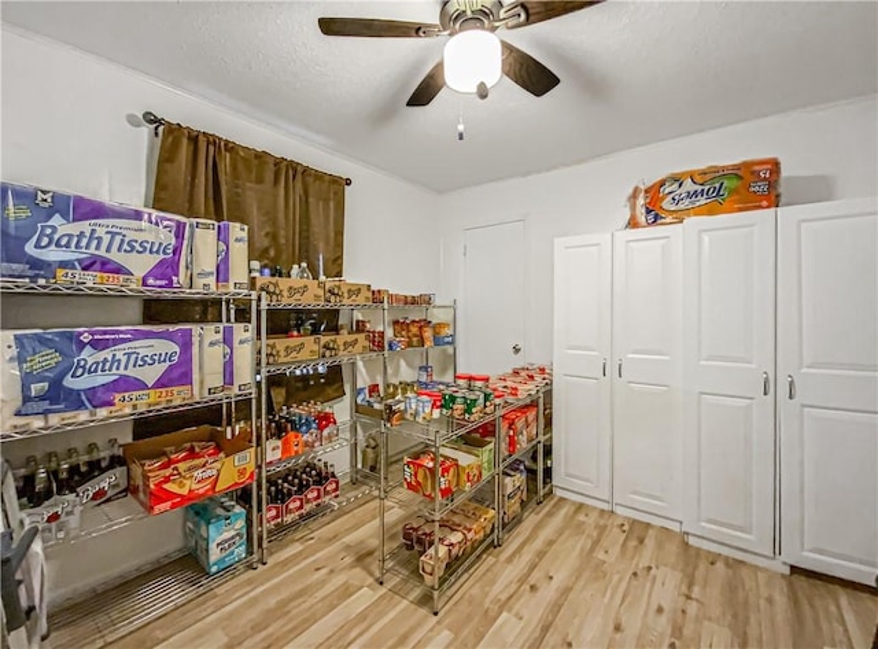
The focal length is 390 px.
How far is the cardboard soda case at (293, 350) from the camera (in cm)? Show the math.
Endpoints: (266, 351), (320, 348)
Actual size ≈ 32.0 cm
Size in pixels = √((320 − 266)² + (351 − 348)²) = 54 px
Distance = focal length × actual size / size in pixels = 390 × 32.0 / 54 = 231.1 cm
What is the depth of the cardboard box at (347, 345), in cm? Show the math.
Endpoints: (319, 347), (369, 343)
Actual size ≈ 34.0 cm
Size in pixels = √((369 − 319)² + (347 − 343)²) = 50 px
Distance = focal length × actual size / size in pixels = 390 × 34.0 / 50 = 265.2 cm
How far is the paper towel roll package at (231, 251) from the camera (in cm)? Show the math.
Endpoints: (233, 222), (233, 289)
Actual size ≈ 34.6 cm
Size in pixels = 289 − 222 = 67 px
Distance = focal length × actual size / size in pixels = 390 × 34.6 / 67 = 201.4 cm
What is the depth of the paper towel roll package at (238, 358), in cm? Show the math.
Endpoints: (237, 323), (239, 392)
Actual size ≈ 35.4 cm
Size in pixels = √((239 − 237)² + (392 − 323)²) = 69 px
Distance = focal length × actual size / size in pixels = 390 × 35.4 / 69 = 200.1 cm
